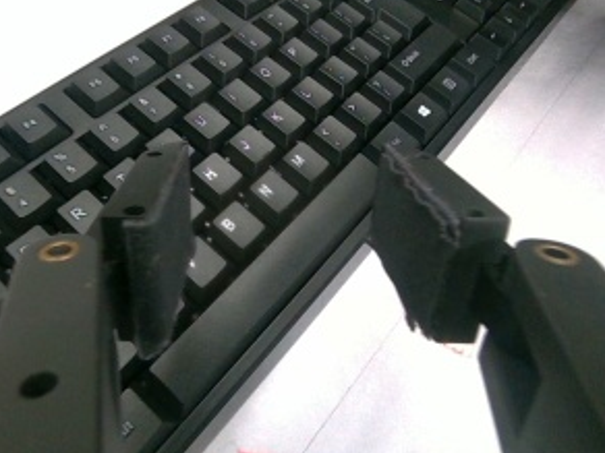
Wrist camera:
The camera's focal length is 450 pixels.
**Question:** What's the z-distance of pixel (x=202, y=400) from the camera in centimeters?
**Answer:** 12.8

**Question:** What's the z-distance of pixel (x=214, y=431) from the camera in centimeters?
**Answer:** 13.7

**Question:** What's the z-distance of pixel (x=278, y=358) from the camera in centimeters?
**Answer:** 15.2

**Question:** What's the z-distance of pixel (x=7, y=313) from the camera in centimeters?
**Answer:** 6.0

**Question:** What's the z-distance of pixel (x=353, y=133) from the camera in centimeters?
**Answer:** 18.0

**Question:** What's the z-distance of pixel (x=483, y=61) from the camera in centimeters?
**Answer:** 22.1

